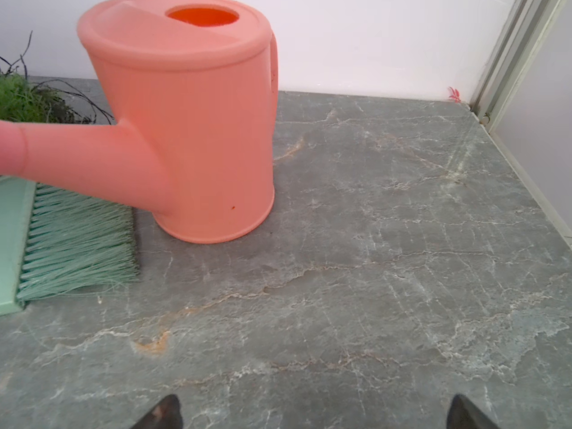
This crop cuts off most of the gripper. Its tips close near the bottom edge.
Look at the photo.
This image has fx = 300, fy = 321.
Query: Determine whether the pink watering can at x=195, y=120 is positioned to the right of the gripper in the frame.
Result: nope
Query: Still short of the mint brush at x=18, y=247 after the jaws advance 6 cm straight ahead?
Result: yep
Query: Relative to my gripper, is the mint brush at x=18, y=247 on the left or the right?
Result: left
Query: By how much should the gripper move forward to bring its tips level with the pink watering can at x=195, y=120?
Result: about 9.5 cm
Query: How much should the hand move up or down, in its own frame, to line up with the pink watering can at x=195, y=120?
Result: 7.1 cm up
